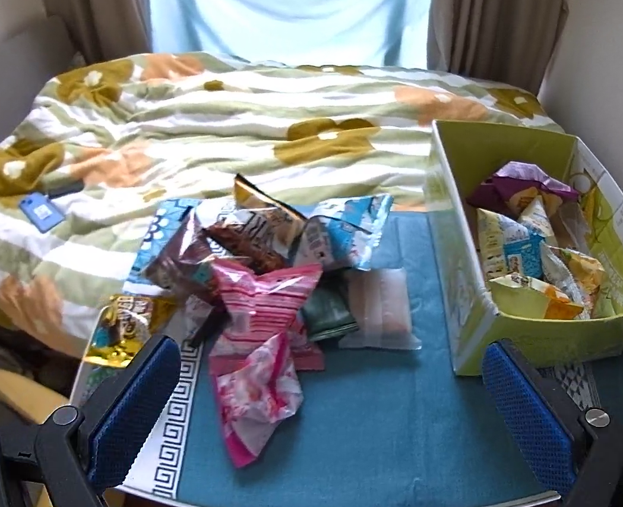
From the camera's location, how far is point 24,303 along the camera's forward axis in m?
0.64

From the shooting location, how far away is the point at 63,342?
2.119 ft

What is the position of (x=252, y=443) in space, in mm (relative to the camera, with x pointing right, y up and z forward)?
(-54, -167, 289)

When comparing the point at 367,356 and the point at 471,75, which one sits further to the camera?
the point at 471,75

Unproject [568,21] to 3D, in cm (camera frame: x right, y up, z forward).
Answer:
(96.4, 87.5, 91.6)

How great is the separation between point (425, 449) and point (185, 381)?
0.802 feet

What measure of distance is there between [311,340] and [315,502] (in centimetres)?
15.8

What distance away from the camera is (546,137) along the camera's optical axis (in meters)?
0.43

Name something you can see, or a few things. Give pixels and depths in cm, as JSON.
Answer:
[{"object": "pink bag", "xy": [262, 348], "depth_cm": 31.7}, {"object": "blue cloth", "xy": [368, 443], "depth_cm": 30.2}, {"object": "blue card", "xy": [40, 214], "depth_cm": 71.9}, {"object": "bed", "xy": [214, 122], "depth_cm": 94.9}]

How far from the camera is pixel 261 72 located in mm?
1093

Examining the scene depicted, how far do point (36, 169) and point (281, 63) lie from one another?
95.6 centimetres

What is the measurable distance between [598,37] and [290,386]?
4.459ft

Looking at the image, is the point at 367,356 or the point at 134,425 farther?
the point at 367,356

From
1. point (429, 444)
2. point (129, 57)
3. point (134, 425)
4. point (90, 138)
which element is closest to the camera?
point (134, 425)

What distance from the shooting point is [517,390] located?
8.1 centimetres

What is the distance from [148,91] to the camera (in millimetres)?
1038

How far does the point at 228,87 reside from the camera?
1.04m

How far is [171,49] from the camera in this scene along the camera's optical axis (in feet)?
4.51
